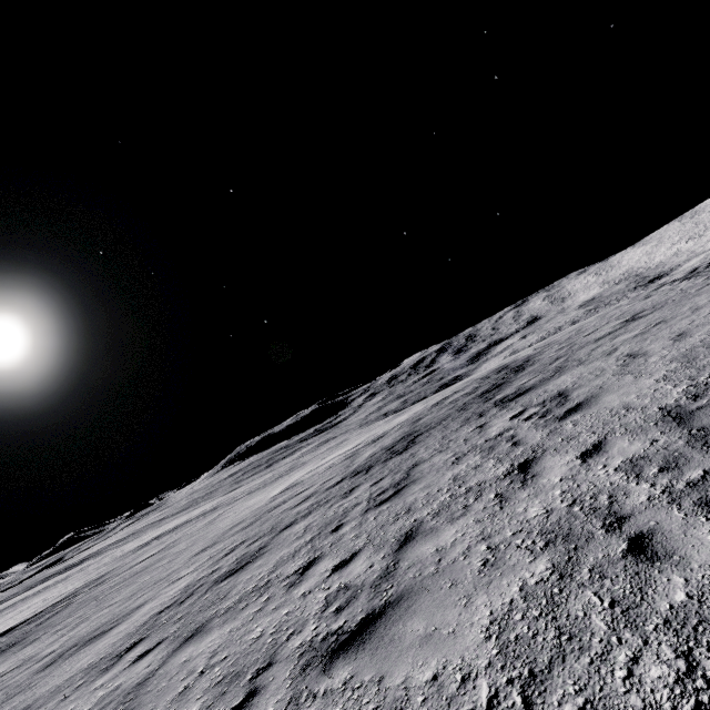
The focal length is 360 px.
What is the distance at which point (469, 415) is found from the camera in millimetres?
12188

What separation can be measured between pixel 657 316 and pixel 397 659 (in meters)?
14.5

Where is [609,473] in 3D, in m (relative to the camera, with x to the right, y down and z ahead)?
(3.10, 1.44, 4.33)

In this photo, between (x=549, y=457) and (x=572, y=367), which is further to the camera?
(x=572, y=367)

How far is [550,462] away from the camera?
17.9 ft

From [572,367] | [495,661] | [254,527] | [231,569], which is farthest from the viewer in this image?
[254,527]

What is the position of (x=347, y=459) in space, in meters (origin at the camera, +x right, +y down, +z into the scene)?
(-0.34, 4.94, 16.72)

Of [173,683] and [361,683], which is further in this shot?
[173,683]

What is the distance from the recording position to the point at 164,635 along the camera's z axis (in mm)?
6730

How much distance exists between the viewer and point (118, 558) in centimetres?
2547

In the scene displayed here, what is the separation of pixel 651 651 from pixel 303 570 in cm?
530

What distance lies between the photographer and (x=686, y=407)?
4941mm

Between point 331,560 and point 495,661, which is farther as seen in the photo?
point 331,560

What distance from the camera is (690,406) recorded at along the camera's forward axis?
4910 mm

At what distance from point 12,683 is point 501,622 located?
12780mm

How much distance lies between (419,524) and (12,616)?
32.3 metres

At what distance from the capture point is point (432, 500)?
20.9ft

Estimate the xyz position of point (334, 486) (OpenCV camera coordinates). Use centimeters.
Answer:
(-71, 453, 1223)

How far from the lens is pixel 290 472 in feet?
81.8

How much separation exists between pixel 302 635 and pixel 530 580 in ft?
9.24

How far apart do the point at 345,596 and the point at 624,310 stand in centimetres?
2277

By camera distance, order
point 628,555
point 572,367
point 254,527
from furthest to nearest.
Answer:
point 254,527 → point 572,367 → point 628,555

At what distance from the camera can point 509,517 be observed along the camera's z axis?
4.50m
